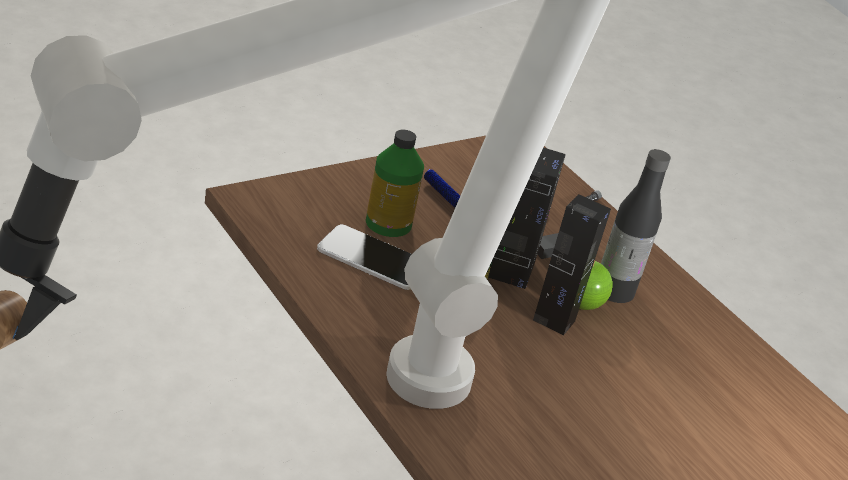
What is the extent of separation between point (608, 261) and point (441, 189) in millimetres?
294

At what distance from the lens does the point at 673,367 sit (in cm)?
166.1

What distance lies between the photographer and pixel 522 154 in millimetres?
1341

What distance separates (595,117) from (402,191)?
2.398 m

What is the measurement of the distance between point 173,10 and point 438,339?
2.930 m

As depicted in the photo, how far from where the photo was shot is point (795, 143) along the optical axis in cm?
414.0

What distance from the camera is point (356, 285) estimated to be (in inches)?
66.31

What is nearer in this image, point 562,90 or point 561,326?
point 562,90

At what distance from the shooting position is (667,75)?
4387mm

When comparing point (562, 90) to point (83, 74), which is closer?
point (83, 74)

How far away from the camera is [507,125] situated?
4.365 feet

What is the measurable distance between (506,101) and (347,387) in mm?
441

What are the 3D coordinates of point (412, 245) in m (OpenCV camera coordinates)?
(-0.017, 0.008, 1.782)

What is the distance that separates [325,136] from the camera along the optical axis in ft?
12.004

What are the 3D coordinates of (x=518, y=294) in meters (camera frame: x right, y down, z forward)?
(0.132, 0.076, 1.731)

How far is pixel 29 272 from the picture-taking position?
1180 millimetres

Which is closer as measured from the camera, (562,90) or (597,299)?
(562,90)
